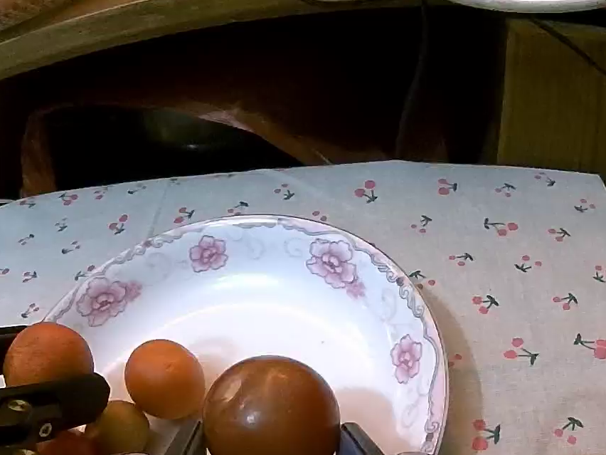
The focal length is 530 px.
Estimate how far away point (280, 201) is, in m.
0.31
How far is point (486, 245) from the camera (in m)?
0.26
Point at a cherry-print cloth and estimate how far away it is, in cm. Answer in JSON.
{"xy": [529, 271], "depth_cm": 23.9}
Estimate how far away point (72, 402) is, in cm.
16.5
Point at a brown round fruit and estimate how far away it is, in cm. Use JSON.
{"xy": [268, 413], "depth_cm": 12.9}
